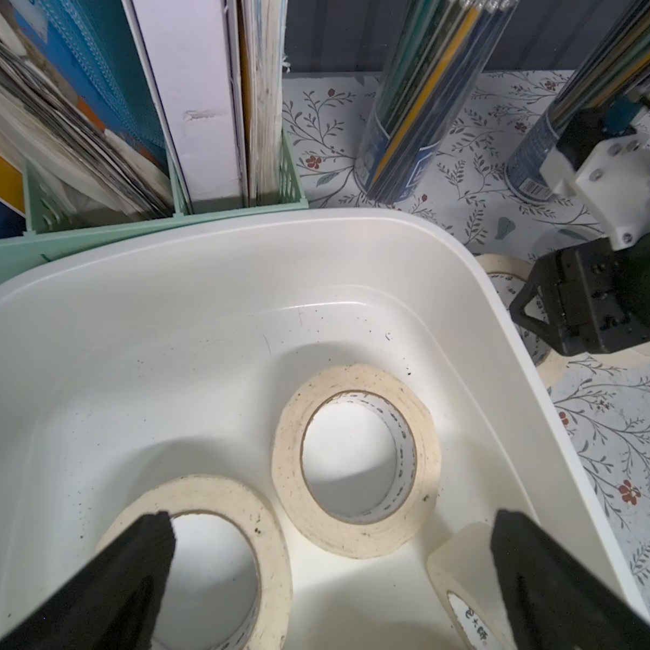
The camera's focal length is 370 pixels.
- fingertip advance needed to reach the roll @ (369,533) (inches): 3.4
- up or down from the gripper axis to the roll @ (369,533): down
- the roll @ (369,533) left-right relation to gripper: right
